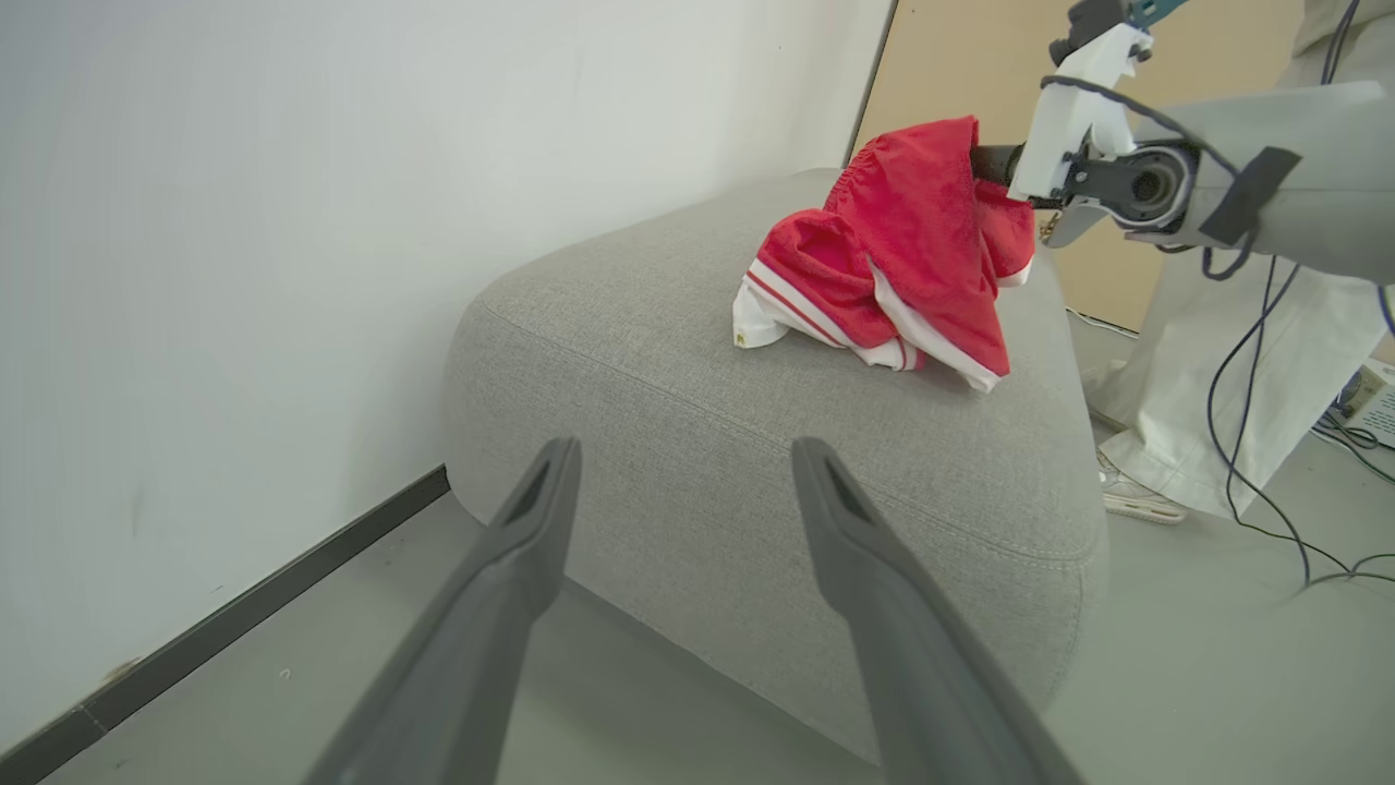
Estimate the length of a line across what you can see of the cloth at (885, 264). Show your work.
Real span ≈ 15.6 cm
Edge pixels: (868, 362), (910, 128)
Span in the image = sqrt((910 - 868)^2 + (362 - 128)^2) = 238 px
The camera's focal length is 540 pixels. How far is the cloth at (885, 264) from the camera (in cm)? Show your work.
Distance = focal length * real span / span in the image = 540 * 15.6 / 238 = 35.4 cm
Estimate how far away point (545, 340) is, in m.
0.41
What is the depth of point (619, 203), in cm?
74.8
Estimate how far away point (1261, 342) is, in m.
0.67
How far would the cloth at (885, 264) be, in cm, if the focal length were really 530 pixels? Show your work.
Distance = focal length * real span / span in the image = 530 * 15.6 / 238 = 34.7 cm
